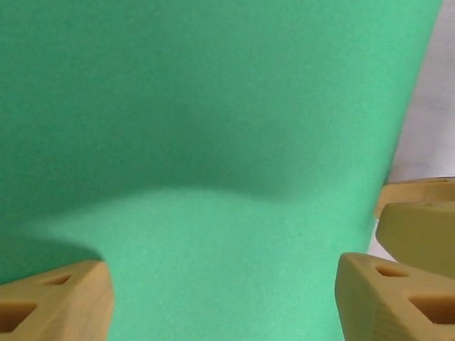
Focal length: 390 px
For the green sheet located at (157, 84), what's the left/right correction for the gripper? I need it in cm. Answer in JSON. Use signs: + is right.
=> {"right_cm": -1.4}
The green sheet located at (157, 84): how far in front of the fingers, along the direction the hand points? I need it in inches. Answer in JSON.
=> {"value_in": 0.5}
